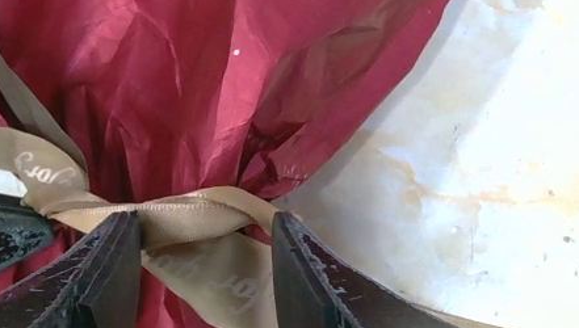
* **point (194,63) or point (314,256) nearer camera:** Point (314,256).
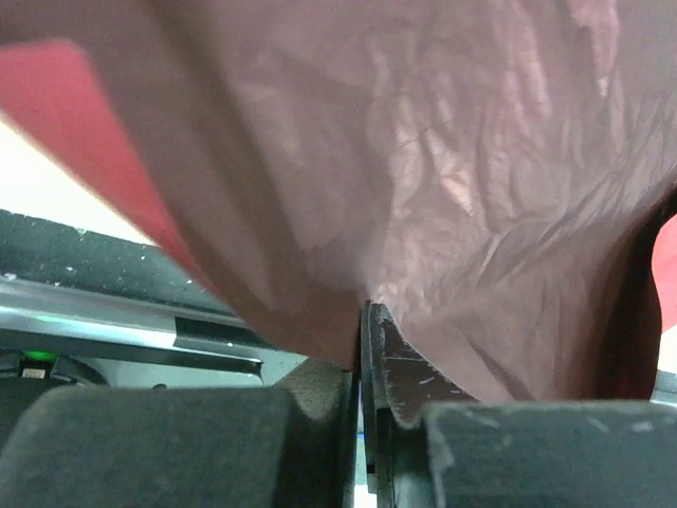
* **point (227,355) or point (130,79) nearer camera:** Point (130,79).
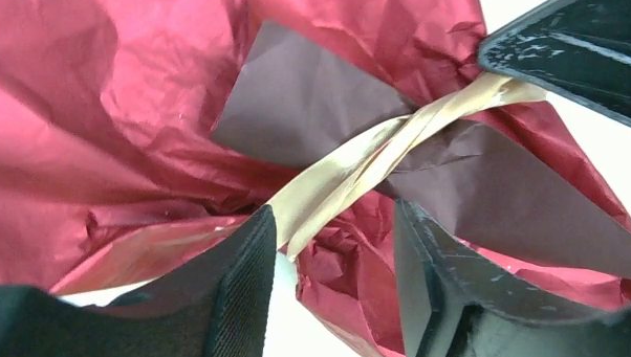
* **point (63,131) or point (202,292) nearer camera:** Point (202,292).
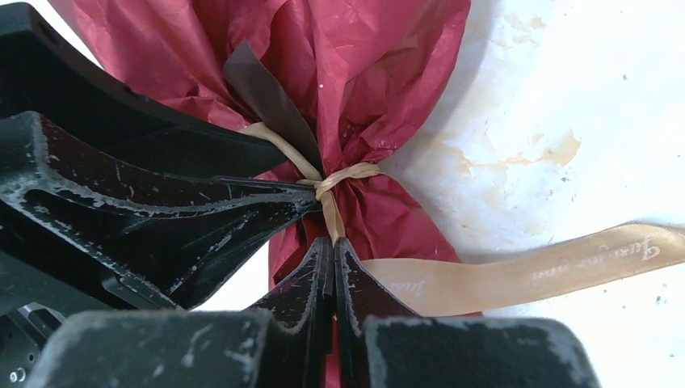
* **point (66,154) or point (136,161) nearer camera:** Point (66,154).
